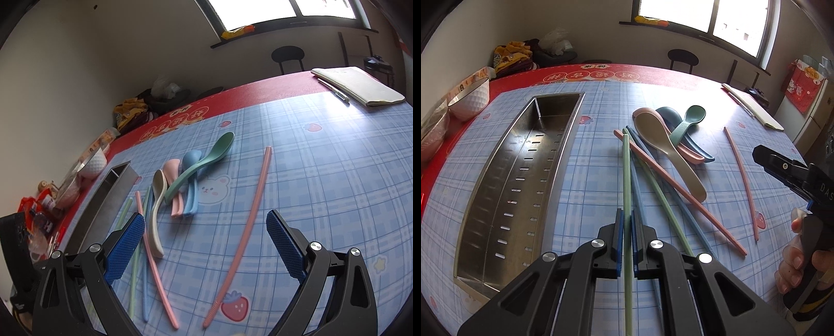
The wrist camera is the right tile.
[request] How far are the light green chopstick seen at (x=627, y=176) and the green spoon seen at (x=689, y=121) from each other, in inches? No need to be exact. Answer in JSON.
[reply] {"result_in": 7}
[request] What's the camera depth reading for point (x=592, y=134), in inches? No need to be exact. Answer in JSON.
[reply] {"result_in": 9}
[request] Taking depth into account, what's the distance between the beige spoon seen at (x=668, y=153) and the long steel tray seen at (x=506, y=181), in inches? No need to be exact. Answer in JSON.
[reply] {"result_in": 8}
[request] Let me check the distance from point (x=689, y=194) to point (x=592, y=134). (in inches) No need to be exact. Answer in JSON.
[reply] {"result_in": 6}
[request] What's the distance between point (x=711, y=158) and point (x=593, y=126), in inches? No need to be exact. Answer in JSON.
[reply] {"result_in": 7}
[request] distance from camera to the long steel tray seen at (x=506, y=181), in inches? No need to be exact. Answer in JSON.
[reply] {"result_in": 6}
